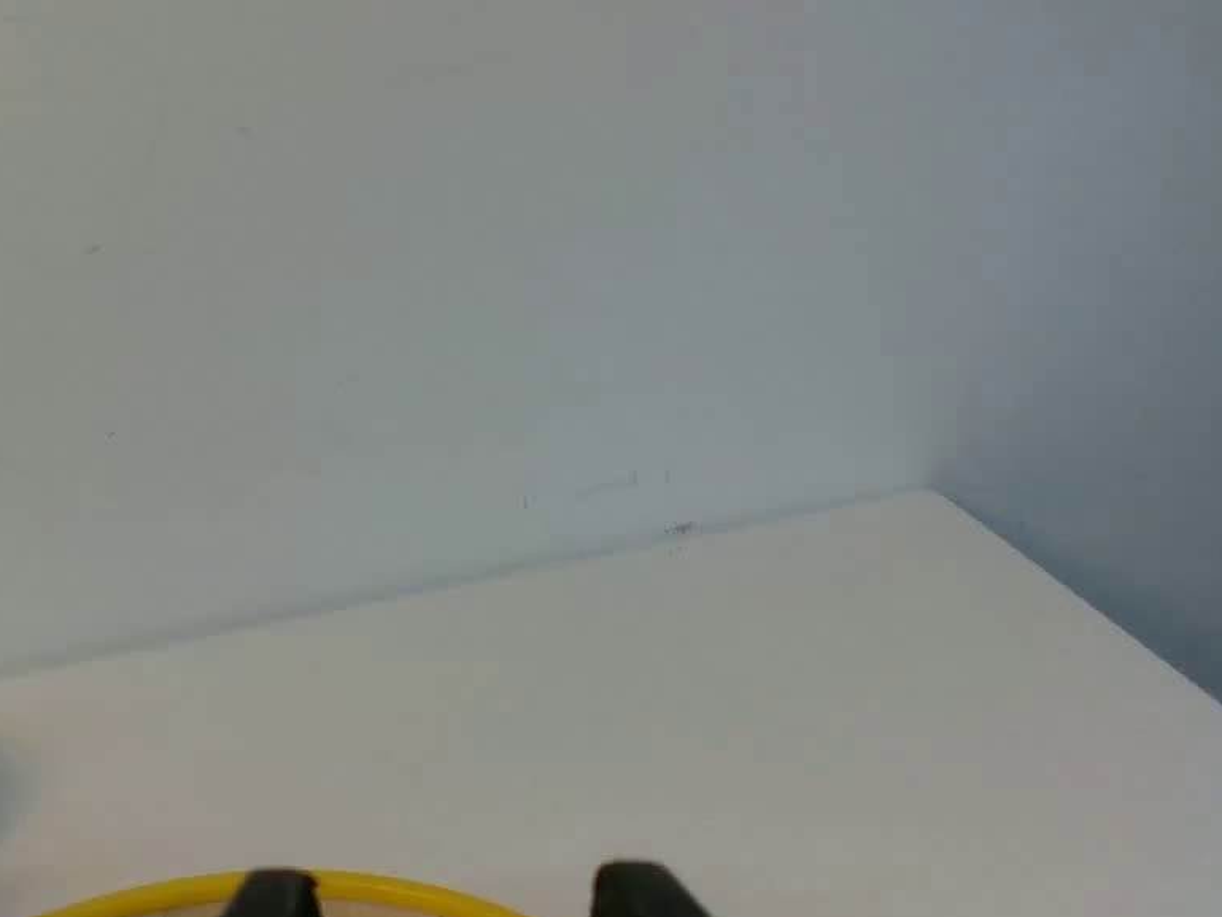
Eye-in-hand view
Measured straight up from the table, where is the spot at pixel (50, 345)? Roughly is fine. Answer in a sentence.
Its height is 130 millimeters.
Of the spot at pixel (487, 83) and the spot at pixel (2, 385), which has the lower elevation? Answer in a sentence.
It's the spot at pixel (2, 385).
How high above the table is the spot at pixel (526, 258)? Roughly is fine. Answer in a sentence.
It's 128 millimeters up.
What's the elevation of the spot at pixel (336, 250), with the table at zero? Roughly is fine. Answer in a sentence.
Its height is 145 millimeters.
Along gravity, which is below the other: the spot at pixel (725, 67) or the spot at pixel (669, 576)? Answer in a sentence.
It's the spot at pixel (669, 576).
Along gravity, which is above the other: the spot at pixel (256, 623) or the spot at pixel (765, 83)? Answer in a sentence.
It's the spot at pixel (765, 83).
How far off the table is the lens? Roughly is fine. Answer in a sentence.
The camera is at 272 millimeters.
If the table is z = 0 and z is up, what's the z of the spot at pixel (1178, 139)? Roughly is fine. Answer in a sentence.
Its height is 127 millimeters.
